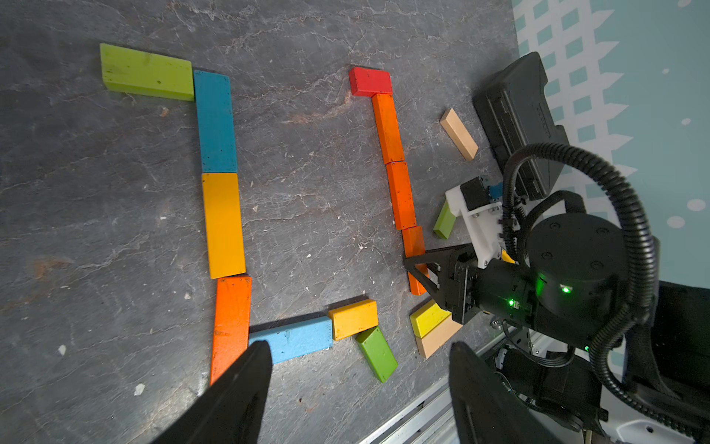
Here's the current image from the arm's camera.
**Which way, up or down in the wrist camera picture, should the jaws move so they point straight at the red block?**
up

**Along the approach direction, how far must the gripper still advance to reach the red block?**
~31.2 cm

**The red block, relative to the gripper: left side or right side?**
right

